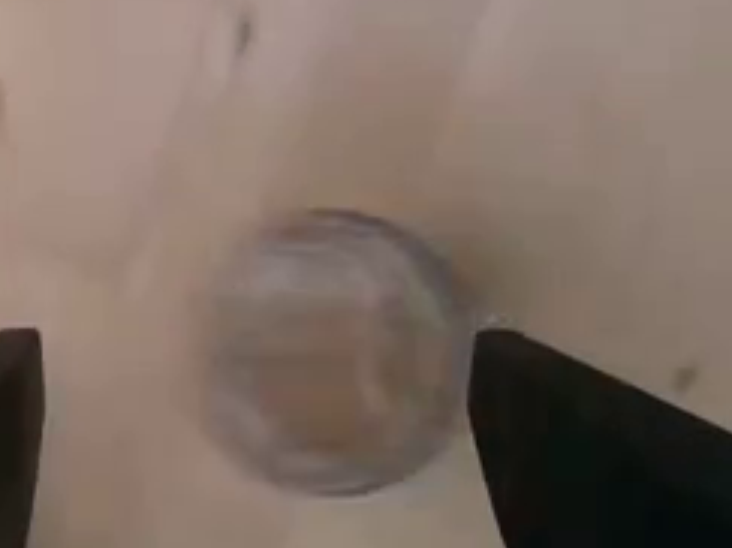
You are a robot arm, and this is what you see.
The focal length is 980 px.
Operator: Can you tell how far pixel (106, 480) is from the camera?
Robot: approximately 18.9 cm
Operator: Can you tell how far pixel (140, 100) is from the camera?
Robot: approximately 17.8 cm
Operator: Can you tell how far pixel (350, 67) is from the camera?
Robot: approximately 17.7 cm
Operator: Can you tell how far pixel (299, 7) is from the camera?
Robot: approximately 17.6 cm
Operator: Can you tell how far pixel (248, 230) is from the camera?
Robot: approximately 18.2 cm
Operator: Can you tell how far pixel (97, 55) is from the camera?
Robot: approximately 17.7 cm
